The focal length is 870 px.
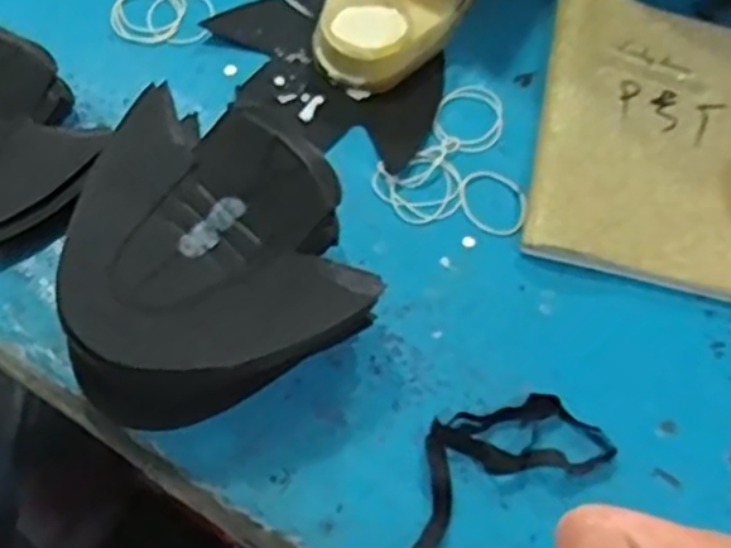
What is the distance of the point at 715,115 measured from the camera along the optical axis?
72.5 centimetres

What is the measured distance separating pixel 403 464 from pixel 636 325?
20.9cm

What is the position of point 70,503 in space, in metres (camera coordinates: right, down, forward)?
(-0.369, 0.286, 1.065)

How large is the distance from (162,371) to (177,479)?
3.53 inches

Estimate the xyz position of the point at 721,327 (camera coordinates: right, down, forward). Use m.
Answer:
(0.259, 0.039, 0.661)

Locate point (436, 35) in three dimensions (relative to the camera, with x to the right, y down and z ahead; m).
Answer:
(0.056, -0.191, 0.707)

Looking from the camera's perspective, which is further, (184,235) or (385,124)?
(385,124)

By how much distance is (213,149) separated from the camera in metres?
0.565

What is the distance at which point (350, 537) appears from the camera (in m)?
0.561

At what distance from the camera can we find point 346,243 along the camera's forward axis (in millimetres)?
657

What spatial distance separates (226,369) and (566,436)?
0.242m

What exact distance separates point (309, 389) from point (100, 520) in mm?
604

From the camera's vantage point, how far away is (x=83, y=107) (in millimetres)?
684

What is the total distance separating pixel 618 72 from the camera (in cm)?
73.4

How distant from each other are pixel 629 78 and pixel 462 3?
0.489ft

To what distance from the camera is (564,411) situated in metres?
0.615

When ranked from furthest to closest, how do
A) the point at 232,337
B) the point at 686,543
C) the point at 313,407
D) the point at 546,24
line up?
the point at 546,24 → the point at 313,407 → the point at 232,337 → the point at 686,543

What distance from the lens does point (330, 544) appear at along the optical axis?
1.834 feet

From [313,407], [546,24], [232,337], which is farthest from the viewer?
[546,24]

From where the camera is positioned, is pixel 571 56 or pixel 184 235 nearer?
pixel 184 235

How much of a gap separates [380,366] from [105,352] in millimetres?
194

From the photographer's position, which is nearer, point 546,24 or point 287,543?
point 287,543

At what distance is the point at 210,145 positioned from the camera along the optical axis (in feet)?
1.857
